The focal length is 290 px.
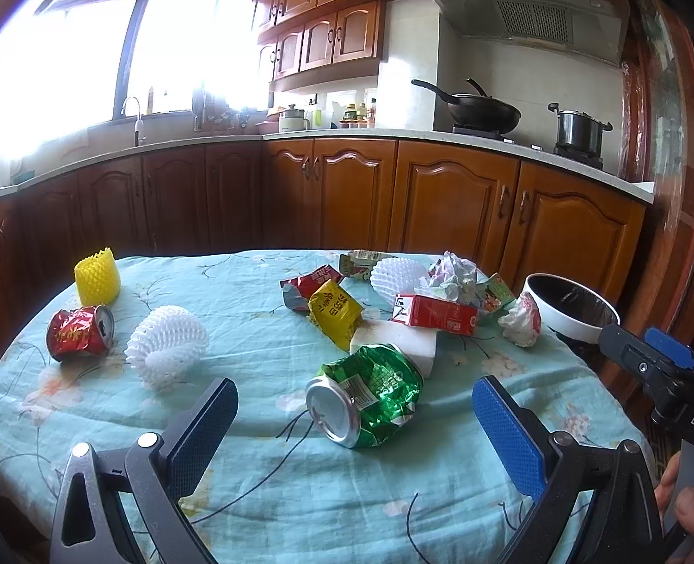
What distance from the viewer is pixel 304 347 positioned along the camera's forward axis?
1.016ft

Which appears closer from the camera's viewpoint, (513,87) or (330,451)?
(330,451)

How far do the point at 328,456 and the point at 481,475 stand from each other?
0.397ft

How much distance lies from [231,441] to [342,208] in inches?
45.25

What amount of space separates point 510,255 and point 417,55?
1.032m

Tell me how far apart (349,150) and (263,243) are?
2.714 ft

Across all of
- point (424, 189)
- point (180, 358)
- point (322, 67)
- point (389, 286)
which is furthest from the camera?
point (322, 67)

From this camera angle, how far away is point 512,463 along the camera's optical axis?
0.068 meters

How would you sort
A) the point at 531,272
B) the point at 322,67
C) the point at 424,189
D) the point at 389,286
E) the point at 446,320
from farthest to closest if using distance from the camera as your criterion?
the point at 322,67
the point at 424,189
the point at 531,272
the point at 389,286
the point at 446,320

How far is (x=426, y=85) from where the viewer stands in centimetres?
86.6

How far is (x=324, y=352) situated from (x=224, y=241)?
1.386 meters

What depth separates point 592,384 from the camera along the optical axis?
0.239 meters

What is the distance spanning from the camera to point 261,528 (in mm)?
131

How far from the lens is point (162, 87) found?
3.972ft

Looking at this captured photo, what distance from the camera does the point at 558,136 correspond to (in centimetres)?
76.5

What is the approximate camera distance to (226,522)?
0.130 m

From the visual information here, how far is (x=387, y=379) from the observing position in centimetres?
23.0

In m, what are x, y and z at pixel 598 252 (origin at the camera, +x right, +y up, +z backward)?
(0.781, 0.106, -0.642)

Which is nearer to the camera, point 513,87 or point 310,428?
point 310,428

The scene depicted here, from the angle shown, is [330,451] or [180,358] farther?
[180,358]

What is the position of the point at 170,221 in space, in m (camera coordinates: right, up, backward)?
(-0.873, 0.310, -1.212)

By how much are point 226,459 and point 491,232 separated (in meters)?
0.951

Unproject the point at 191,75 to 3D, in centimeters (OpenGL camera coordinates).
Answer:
(-104.6, 140.0, -134.2)
